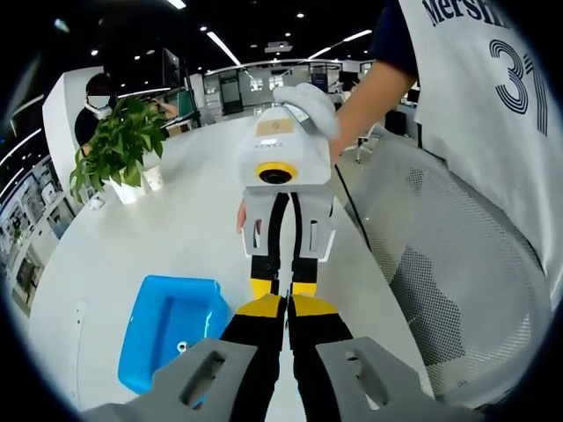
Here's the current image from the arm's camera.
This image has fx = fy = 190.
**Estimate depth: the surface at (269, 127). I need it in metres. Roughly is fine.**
0.11 metres

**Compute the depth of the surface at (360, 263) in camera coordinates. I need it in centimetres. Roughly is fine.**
25 centimetres

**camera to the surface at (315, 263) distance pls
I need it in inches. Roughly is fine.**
6 inches

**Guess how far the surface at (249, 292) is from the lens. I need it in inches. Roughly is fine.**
9 inches

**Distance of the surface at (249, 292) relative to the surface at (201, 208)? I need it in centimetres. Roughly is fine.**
25 centimetres

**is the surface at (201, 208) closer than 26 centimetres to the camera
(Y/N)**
N

